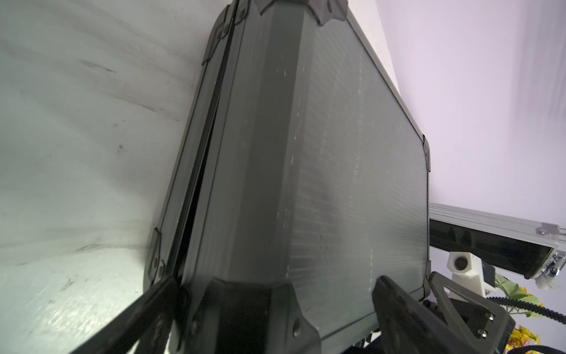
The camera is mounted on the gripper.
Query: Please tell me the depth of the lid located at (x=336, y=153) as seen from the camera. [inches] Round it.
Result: 5
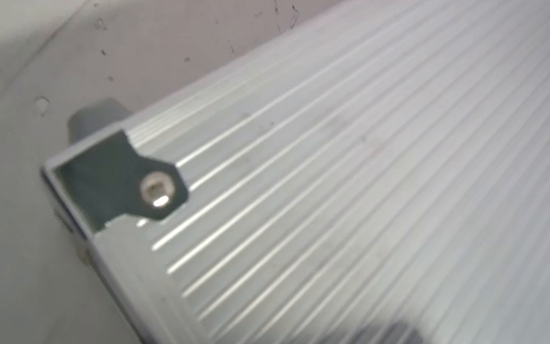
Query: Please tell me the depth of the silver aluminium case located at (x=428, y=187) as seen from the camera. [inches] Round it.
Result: 4
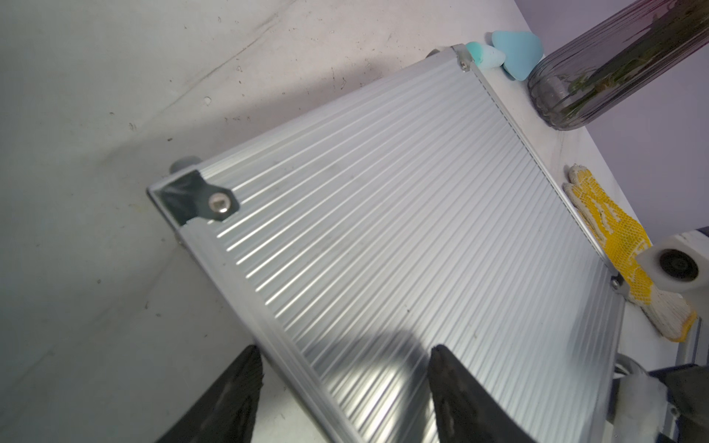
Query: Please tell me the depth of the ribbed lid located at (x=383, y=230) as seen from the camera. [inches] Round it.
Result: 4
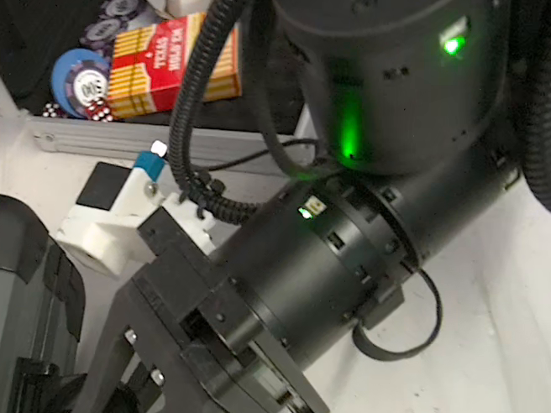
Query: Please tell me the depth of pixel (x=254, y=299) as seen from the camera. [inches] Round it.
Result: 8
